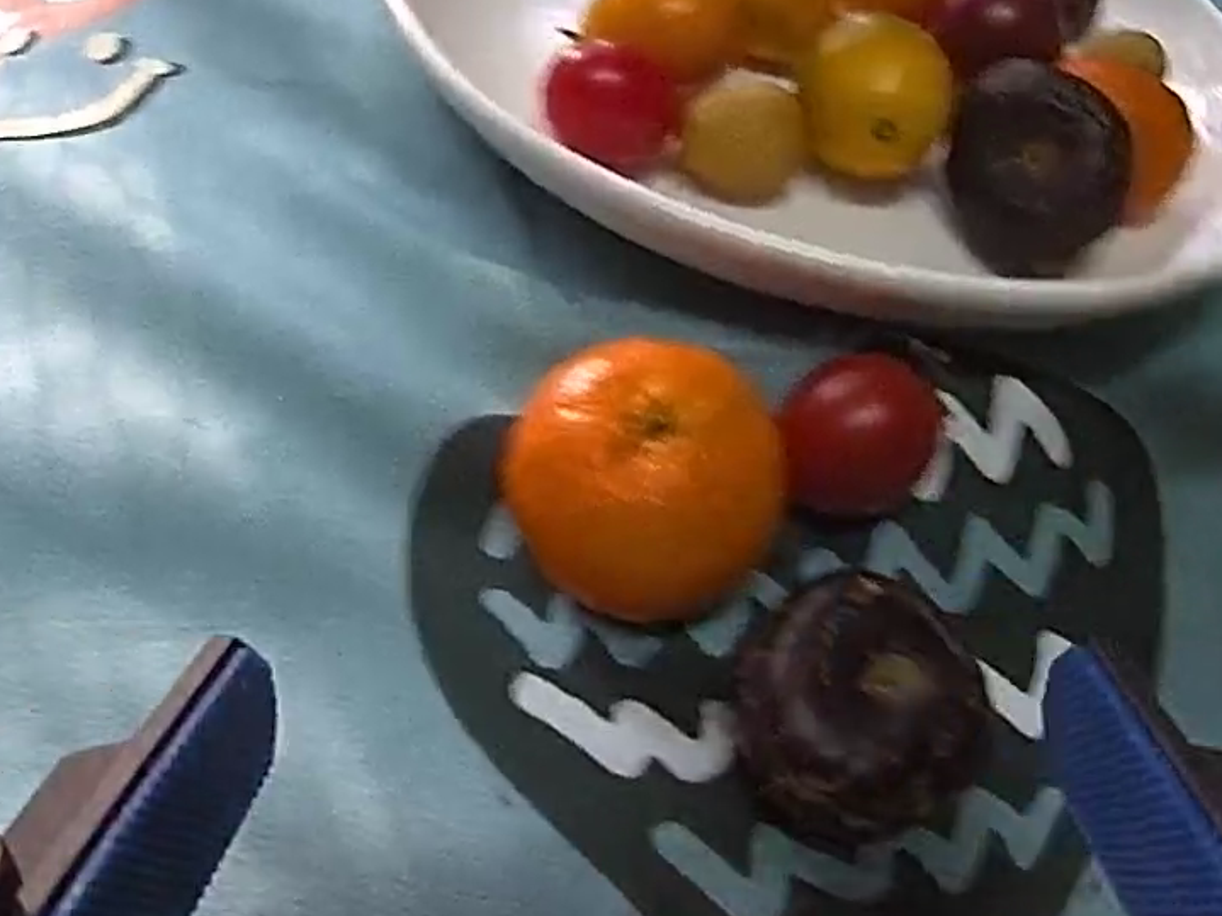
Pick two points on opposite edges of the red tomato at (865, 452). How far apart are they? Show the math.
Real span ≈ 2.9 cm
Endpoints: (847, 353), (878, 517)
Span in pixels = √((878 − 847)² + (517 − 353)²) = 167 px
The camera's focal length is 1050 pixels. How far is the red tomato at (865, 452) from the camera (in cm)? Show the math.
Distance = focal length × real span / span in pixels = 1050 × 2.9 / 167 = 18.2 cm
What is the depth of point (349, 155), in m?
0.24
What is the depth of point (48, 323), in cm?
19.3
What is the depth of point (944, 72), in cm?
22.7
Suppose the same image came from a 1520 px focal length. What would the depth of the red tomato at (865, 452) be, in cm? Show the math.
Distance = focal length × real span / span in pixels = 1520 × 2.9 / 167 = 26.4 cm
